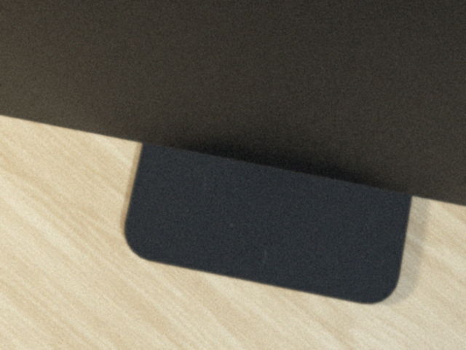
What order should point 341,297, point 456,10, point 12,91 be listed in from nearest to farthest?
point 456,10, point 12,91, point 341,297

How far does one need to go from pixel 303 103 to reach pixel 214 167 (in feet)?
0.813

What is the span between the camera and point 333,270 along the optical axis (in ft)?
1.451

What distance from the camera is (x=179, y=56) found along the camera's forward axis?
0.599 ft

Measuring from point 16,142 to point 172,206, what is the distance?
141 millimetres

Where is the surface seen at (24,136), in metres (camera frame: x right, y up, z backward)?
(-0.171, 0.031, -0.467)

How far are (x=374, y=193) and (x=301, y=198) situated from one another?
0.058 meters

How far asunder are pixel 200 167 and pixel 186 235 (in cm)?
5.5

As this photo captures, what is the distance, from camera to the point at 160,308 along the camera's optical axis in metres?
0.449

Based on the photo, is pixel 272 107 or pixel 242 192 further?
pixel 242 192

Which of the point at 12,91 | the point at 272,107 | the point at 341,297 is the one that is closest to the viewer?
the point at 272,107

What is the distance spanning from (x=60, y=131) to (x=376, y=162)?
27.9 cm

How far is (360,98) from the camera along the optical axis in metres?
0.189

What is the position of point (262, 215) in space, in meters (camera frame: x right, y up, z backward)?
(0.023, -0.032, -0.448)

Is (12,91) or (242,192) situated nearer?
(12,91)

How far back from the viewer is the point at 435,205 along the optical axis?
1.504ft

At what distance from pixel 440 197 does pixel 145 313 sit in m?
0.239

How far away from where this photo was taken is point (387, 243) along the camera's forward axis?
0.445 m

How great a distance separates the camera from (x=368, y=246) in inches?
17.50

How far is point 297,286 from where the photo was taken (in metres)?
0.441

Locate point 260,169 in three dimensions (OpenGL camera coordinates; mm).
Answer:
(22, 4, -452)

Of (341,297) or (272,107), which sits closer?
(272,107)

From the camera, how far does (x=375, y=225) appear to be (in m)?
0.446
